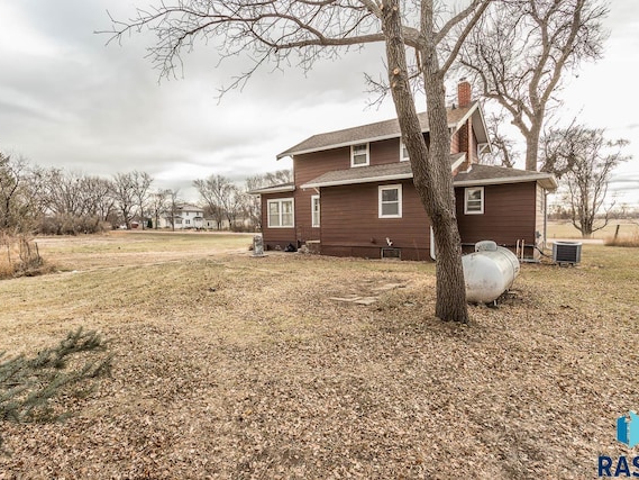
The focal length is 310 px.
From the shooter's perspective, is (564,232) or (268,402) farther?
(564,232)

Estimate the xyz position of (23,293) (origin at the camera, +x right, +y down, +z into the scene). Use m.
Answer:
(-7.24, 1.32, 7.35)

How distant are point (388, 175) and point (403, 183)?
0.85 metres

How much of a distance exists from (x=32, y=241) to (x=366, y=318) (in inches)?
507

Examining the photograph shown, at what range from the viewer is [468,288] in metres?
5.61

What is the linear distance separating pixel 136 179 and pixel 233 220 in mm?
21128

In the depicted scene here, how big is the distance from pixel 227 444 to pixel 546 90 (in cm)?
2121

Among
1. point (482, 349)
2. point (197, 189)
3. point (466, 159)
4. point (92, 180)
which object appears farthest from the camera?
point (197, 189)

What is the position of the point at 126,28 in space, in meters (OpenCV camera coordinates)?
(-2.90, -3.17, 4.58)

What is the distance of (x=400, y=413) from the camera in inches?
105

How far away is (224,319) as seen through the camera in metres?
5.20

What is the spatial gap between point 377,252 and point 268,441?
429 inches

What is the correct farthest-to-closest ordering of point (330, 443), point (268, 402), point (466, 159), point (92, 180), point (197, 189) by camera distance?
1. point (197, 189)
2. point (92, 180)
3. point (466, 159)
4. point (268, 402)
5. point (330, 443)

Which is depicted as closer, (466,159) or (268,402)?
(268,402)

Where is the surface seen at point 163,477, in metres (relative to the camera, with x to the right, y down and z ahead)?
(-1.01, 1.52, 1.97)

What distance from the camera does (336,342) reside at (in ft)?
13.7

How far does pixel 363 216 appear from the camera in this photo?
13041 millimetres

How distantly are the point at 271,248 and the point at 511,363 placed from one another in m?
14.4

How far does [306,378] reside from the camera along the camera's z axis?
3.24m

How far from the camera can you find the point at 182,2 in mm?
4706

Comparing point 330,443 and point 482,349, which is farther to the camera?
point 482,349

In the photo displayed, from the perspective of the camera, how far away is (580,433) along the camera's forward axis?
246 cm

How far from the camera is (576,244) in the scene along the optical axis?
10445 millimetres
